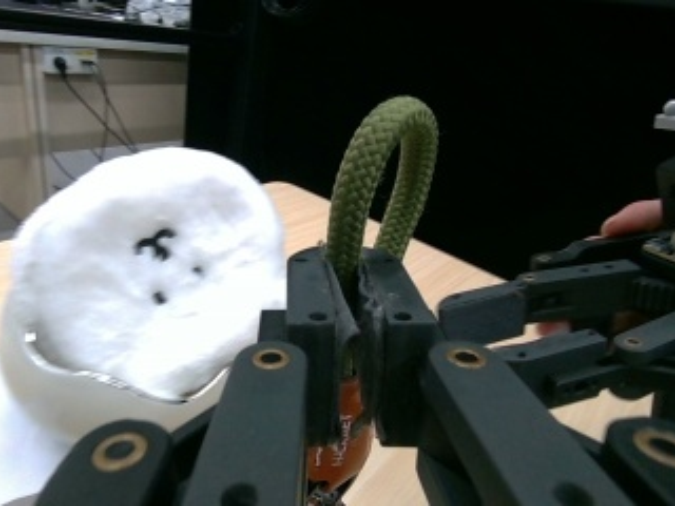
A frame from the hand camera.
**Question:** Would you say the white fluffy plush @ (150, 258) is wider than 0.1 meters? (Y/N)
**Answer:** Y.

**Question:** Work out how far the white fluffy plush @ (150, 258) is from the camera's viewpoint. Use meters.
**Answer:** It's 0.245 meters away.

